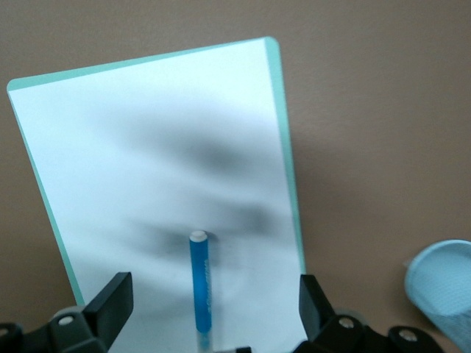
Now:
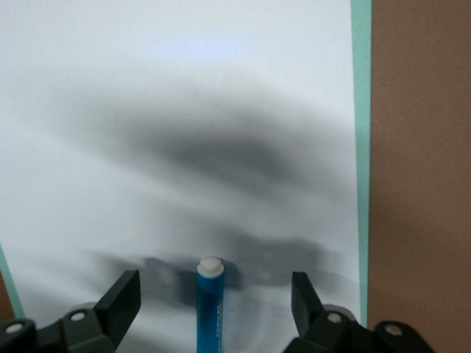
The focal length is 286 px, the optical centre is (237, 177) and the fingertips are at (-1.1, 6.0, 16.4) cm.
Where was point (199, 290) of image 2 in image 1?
[191, 250]
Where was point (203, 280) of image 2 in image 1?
[194, 243]
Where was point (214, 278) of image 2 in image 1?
[201, 242]
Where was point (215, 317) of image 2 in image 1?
[203, 267]
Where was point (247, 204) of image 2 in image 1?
[221, 183]
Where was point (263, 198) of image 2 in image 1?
[230, 179]
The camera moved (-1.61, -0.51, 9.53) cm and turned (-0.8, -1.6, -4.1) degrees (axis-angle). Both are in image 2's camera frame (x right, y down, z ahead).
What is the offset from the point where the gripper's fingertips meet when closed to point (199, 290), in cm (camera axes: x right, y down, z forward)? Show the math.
In image 1: (191, 250)
Lens distortion: small
Corrected for the turn = (191, 250) rotated by (0.8, 1.6, 4.1) degrees = (194, 242)
Parallax in y = 242 - 290 = -48 px
Pixels from centre = 242 - 177 = 65 px
Depth = (focal length * move down - pixels from centre * move ahead) / parallax = (286 * (-0.51) - 65 * 9.53) / (-48) = (-145.86 - 619.45) / (-48) = -765.31 / (-48) = 15.9 cm
Right of the camera = (x - centre x) * depth / focal length = (199 - 237) * 15.9 / 286 = -2.1 cm
Down from the camera = (y - centre y) * depth / focal length = (290 - 177) * 15.9 / 286 = 6.3 cm
Offset = (right, down, depth) - fingertips = (-2.1, 6.3, 15.9) - (-1.1, 6.0, 16.4) = (-1.0, 0.3, -0.5) cm
Would the fingertips close on that exact spot? yes
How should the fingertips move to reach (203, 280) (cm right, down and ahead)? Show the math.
In image 1: (194, 243)
Lens distortion: small
Corrected for the turn = (194, 243) rotated by (0.8, 1.6, 4.1) degrees = (198, 236)
Parallax in y = 236 - 280 = -44 px
Pixels from centre = 236 - 177 = 59 px
Depth = (focal length * move down - pixels from centre * move ahead) / parallax = (286 * (-0.51) - 59 * 9.53) / (-44) = (-145.86 - 562.27) / (-44) = -708.13 / (-44) = 16.1 cm
Right of the camera = (x - centre x) * depth / focal length = (203 - 237) * 16.1 / 286 = -1.9 cm
Down from the camera = (y - centre y) * depth / focal length = (280 - 177) * 16.1 / 286 = 5.8 cm
Offset = (right, down, depth) - fingertips = (-1.9, 5.8, 16.1) - (-1.1, 6.0, 16.4) = (-0.8, -0.2, -0.3) cm
Would the fingertips close on that exact spot? yes
